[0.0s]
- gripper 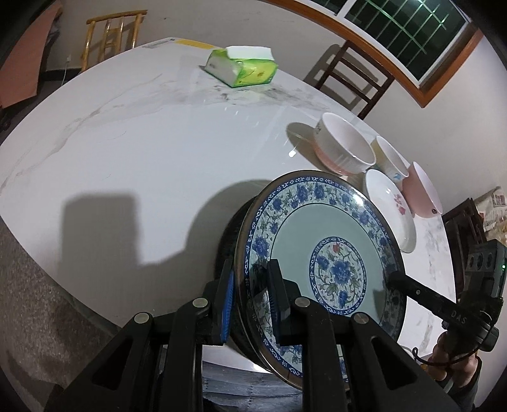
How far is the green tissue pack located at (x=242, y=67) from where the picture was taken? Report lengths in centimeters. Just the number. 29.4
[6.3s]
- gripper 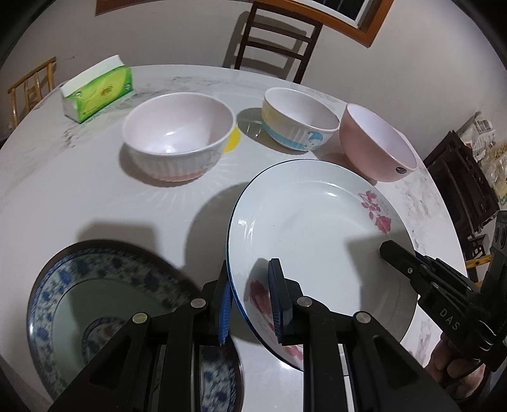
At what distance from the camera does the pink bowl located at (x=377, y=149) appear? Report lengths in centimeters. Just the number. 20.5
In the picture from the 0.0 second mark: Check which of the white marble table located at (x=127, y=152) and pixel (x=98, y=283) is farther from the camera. white marble table located at (x=127, y=152)
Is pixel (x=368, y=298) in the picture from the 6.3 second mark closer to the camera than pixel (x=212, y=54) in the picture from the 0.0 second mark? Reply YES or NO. YES
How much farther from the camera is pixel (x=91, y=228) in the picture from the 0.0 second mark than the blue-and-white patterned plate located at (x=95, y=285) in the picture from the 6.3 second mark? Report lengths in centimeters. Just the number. 2.2
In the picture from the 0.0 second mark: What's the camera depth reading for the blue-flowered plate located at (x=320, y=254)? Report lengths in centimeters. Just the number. 15.8
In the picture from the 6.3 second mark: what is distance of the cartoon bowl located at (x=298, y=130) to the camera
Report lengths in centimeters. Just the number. 21.6
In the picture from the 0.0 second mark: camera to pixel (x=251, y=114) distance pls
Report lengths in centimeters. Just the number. 29.8
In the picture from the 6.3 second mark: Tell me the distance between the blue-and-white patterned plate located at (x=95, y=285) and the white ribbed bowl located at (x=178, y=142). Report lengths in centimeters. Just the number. 18.5
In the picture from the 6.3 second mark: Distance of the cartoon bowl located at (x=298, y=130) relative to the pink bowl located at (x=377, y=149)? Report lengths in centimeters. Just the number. 10.8
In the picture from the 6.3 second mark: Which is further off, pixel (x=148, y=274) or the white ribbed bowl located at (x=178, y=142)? white ribbed bowl located at (x=178, y=142)
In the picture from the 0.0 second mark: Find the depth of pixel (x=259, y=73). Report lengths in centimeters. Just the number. 33.2
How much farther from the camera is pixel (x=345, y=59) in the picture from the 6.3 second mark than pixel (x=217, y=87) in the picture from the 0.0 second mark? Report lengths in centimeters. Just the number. 45.5
